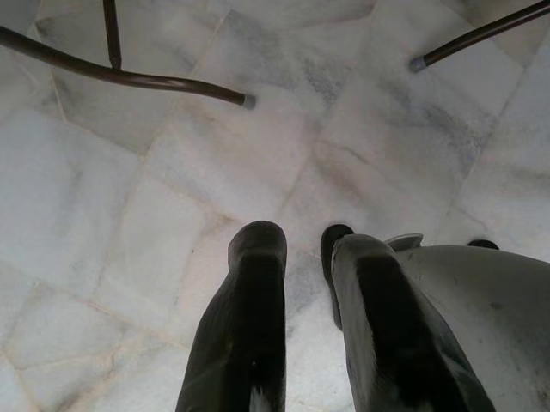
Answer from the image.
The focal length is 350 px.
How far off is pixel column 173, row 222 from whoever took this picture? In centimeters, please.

64.9cm

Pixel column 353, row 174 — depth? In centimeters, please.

64.1cm

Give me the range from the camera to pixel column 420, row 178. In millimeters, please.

638mm

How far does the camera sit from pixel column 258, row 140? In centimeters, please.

65.0cm

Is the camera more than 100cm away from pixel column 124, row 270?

no

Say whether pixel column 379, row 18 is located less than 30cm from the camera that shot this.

no

